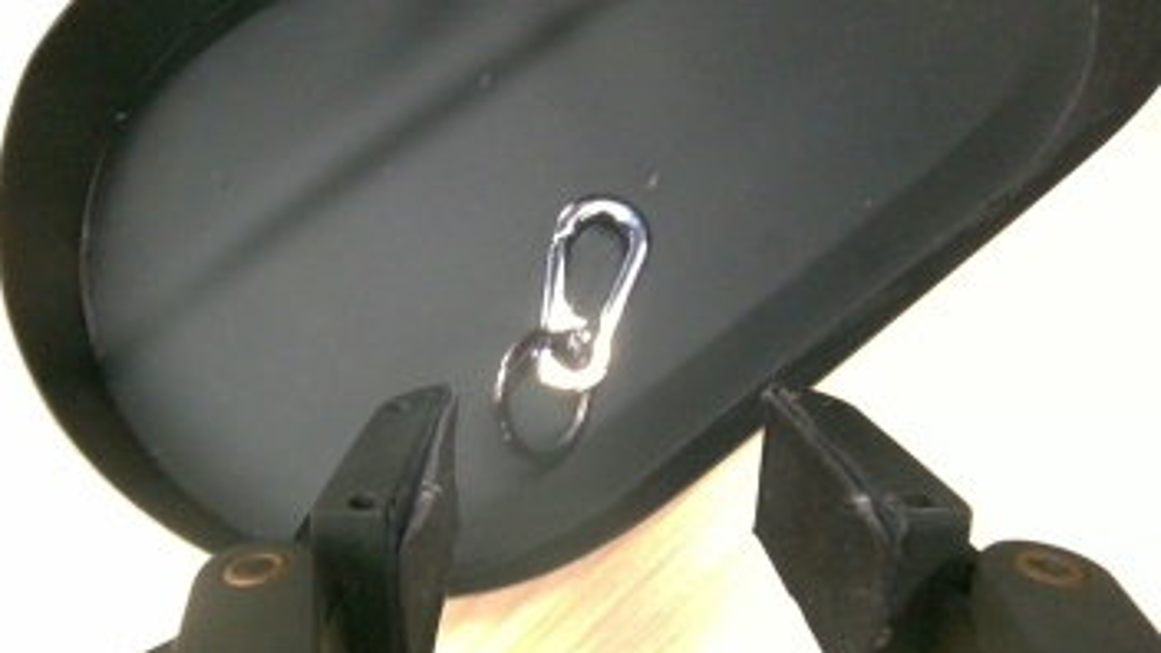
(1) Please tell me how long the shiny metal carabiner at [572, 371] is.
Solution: 4.9 cm
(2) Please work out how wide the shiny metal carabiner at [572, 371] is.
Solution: 2.0 cm
